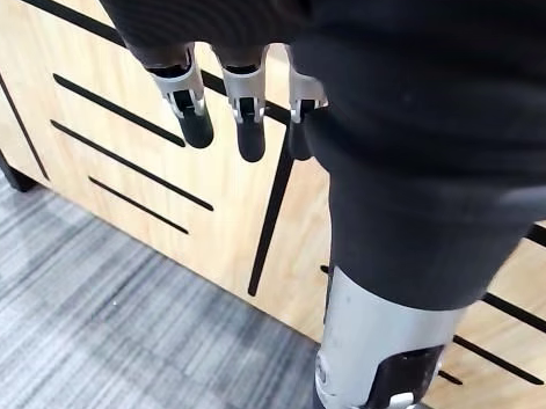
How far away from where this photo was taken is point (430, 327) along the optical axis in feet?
0.23

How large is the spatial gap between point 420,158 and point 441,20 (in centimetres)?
1.6

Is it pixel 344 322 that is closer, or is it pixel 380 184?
pixel 380 184

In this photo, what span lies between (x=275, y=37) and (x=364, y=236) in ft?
0.13

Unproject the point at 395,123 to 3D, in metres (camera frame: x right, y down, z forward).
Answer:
(0.016, -0.010, 0.046)

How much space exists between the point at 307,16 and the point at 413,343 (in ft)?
0.22

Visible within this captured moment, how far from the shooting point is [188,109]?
0.448 feet

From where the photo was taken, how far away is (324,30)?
5.4 centimetres

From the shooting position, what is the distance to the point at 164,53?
86 millimetres

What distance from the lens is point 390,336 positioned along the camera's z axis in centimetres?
7.4

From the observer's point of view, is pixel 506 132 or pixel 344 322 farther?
pixel 344 322

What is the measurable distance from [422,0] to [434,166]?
19 millimetres

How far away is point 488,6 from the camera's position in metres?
0.04

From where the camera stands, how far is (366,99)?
1.96 inches

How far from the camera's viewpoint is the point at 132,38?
0.253 feet

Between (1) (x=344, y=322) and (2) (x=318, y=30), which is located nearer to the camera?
(2) (x=318, y=30)

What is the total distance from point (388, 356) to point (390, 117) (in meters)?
0.06

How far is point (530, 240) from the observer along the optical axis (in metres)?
0.26

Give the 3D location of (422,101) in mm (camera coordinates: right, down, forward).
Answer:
(19, -13, 45)

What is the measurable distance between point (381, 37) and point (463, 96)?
1.3 centimetres

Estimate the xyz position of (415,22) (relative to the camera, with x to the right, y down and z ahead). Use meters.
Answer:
(0.018, -0.022, 0.045)
